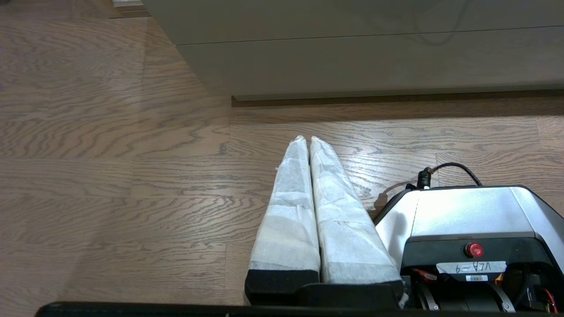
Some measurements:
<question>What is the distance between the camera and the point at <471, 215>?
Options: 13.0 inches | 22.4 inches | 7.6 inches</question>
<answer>22.4 inches</answer>
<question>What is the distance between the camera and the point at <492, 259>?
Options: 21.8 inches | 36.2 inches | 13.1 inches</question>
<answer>21.8 inches</answer>
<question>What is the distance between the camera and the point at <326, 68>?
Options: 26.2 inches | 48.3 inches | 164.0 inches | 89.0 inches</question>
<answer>26.2 inches</answer>
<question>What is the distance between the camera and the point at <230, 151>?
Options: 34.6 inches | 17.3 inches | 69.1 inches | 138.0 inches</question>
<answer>34.6 inches</answer>
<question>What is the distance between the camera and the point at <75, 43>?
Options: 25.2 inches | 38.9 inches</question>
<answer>38.9 inches</answer>
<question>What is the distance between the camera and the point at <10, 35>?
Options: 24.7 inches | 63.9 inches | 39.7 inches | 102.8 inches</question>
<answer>39.7 inches</answer>
